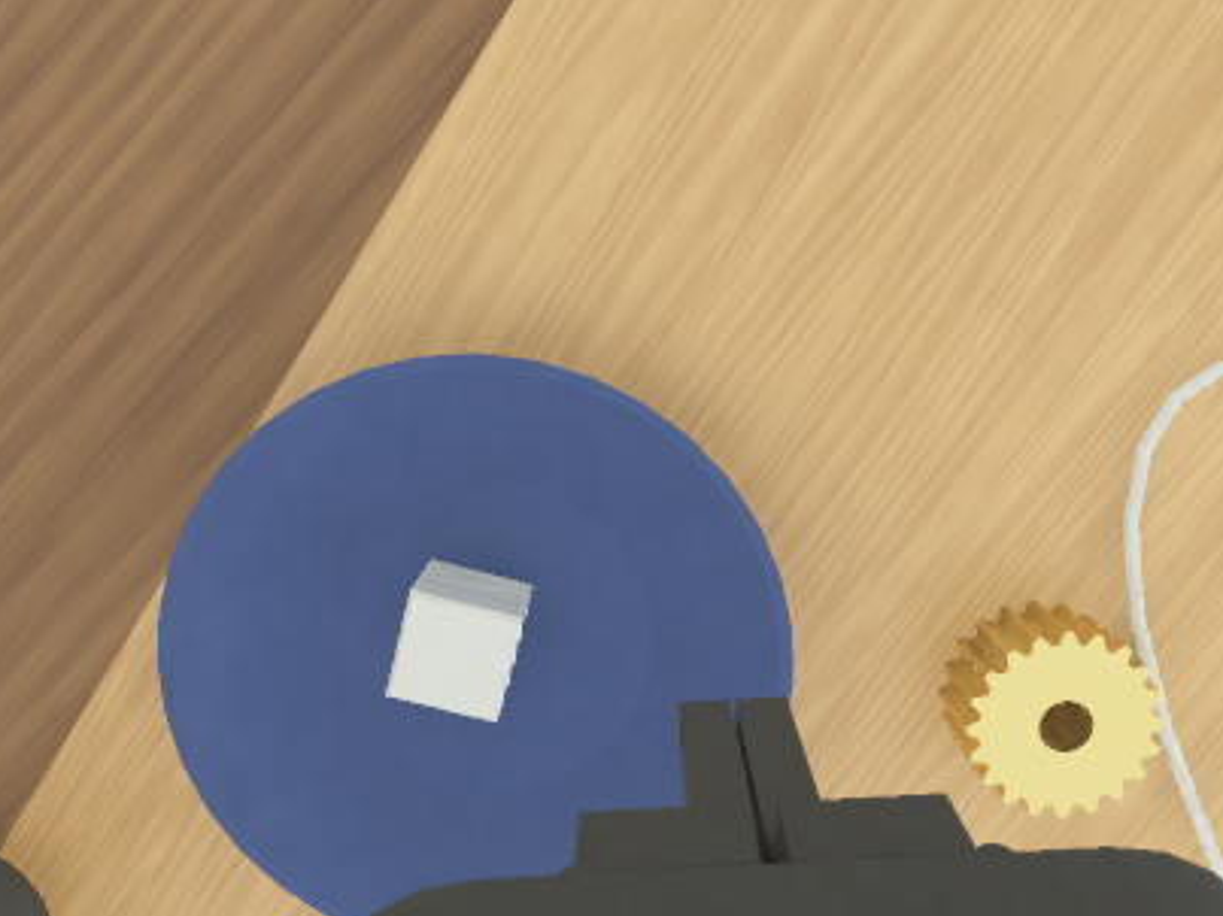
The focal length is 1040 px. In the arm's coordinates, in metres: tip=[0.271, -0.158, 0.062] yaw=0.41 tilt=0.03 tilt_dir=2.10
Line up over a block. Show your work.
Block: pixel (459, 641)
Where the gripper would land: (689, 527)
Error right in the image ≈ -0.053 m
Error up in the image ≈ -0.019 m
Image right, in the arm's axes = (cos(yaw), sin(yaw)) = (cos(0.41), sin(0.41)) = (0.917, 0.399)
Image up, in the arm's axes = (-sin(yaw), cos(yaw)) = (-0.399, 0.917)
Move = error right * image right + error up * image up = -0.053 * (0.917, 0.399) + (-0.019) * (-0.399, 0.917) = (-0.041, -0.039) m
New position = tip + move = (0.271, -0.158) + (-0.041, -0.039) = (0.230, -0.197) m
Distance to move = sqrt((-0.041)^2 + (-0.039)^2) = 0.057 m
Lined up before moving (within 0.02 m)? 0.057 >= 0.02, so no
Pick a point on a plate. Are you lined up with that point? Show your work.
Plate: pixel (341, 571)
Where the gripper would land: (689, 527)
Error right in the image ≈ -0.086 m
Error up in the image ≈ -0.010 m
Image right, in the arm's axes = (cos(yaw), sin(yaw)) = (cos(0.41), sin(0.41)) = (0.917, 0.399)
Image up, in the arm's axes = (-sin(yaw), cos(yaw)) = (-0.399, 0.917)
Move = error right * image right + error up * image up = -0.086 * (0.917, 0.399) + (-0.010) * (-0.399, 0.917) = (-0.075, -0.043) m
New position = tip + move = (0.271, -0.158) + (-0.075, -0.043) = (0.196, -0.201) m
Distance to move = sqrt((-0.075)^2 + (-0.043)^2) = 0.086 m
Lined up (within 0.02 m)? 0.086 >= 0.02, so no
